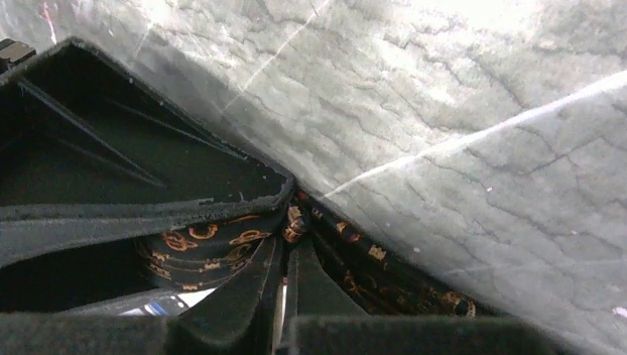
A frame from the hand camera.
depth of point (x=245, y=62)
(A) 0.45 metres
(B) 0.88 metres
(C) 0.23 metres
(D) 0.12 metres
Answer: D
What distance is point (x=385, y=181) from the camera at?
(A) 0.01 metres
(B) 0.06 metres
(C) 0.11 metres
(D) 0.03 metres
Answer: C
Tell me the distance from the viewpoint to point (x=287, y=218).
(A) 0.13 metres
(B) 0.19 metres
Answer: A
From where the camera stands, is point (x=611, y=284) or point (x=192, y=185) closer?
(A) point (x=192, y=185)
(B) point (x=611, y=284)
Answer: B
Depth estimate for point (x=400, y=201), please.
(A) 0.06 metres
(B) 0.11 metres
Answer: B
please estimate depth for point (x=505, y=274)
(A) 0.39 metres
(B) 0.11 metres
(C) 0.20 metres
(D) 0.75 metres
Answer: B
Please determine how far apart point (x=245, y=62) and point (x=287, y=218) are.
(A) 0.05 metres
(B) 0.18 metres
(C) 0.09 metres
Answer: A
